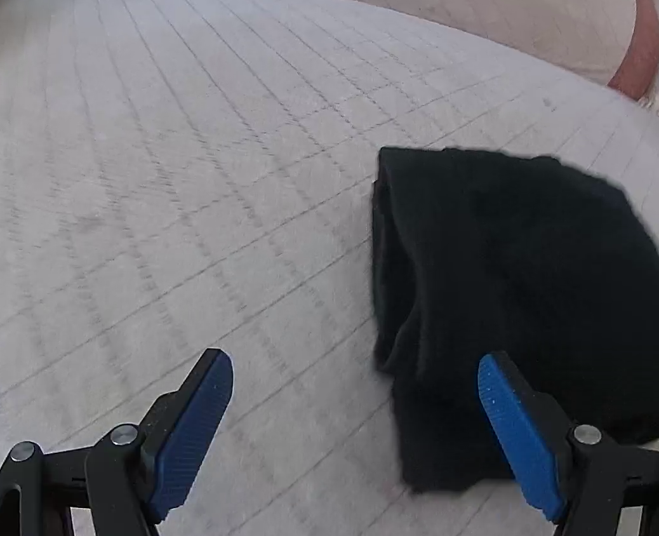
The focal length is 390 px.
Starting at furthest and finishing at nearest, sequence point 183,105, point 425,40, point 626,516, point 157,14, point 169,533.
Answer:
point 425,40 > point 157,14 > point 183,105 > point 626,516 > point 169,533

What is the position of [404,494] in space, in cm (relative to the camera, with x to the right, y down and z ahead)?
(3.2, 10.2, 15.1)

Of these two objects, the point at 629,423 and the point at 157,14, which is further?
the point at 157,14

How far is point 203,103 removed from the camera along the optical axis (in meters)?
0.260

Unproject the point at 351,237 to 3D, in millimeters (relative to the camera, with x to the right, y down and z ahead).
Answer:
(12, -17, 221)

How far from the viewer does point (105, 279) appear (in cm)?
17.9

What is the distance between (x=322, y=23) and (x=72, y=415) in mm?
406

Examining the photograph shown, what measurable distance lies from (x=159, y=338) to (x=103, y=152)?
14.0 cm

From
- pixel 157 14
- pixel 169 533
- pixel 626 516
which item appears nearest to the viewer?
pixel 169 533

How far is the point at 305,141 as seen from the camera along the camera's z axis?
256 mm

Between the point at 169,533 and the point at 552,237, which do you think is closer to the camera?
the point at 169,533

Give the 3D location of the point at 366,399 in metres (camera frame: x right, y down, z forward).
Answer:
(0.017, 0.061, 0.174)

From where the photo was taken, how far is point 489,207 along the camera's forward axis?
0.611 feet

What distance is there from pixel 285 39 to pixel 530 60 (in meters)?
0.339

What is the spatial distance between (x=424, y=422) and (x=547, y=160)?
0.179 meters

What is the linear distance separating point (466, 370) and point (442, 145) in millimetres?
199

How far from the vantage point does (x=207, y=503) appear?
135mm

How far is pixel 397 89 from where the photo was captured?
1.013 ft

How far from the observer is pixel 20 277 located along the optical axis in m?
0.167

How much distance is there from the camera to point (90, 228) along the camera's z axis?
192mm

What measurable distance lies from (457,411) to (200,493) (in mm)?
110

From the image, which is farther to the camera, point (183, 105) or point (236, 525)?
point (183, 105)

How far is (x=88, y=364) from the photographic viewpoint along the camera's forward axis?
0.155 metres
